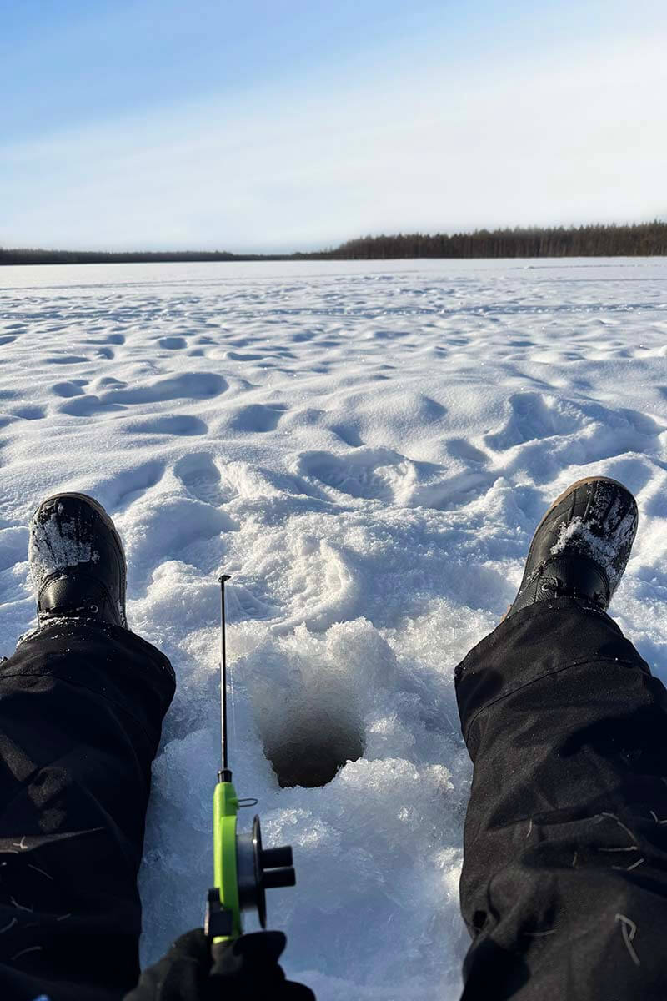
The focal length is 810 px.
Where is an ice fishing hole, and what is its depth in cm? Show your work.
Position in the image: (313, 746)
Edges: (271, 764), (362, 726)
Apparent span = sqrt((362 - 271)**2 + (764 - 726)**2) = 99 px
True span ~ 13.2 cm
Depth = focal length * true span / apparent span = 810 * 13.2 / 99 = 108.0 cm
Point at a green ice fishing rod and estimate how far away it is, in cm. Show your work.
Position in the image: (237, 847)
Edges: (222, 576), (240, 934)
Apparent span = sqrt((240 - 222)**2 + (934 - 576)**2) = 358 px
True span ~ 29.0 cm
Depth = focal length * true span / apparent span = 810 * 29.0 / 358 = 65.6 cm
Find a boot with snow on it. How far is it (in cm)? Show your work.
Position in the image: (580, 545)
Edges: (507, 617), (622, 485)
Apparent span = sqrt((622 - 507)**2 + (617 - 485)**2) = 175 px
True span ~ 26.3 cm
Depth = focal length * true span / apparent span = 810 * 26.3 / 175 = 121.7 cm
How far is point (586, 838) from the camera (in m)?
0.74
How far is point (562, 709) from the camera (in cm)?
86.0
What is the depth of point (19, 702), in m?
0.87
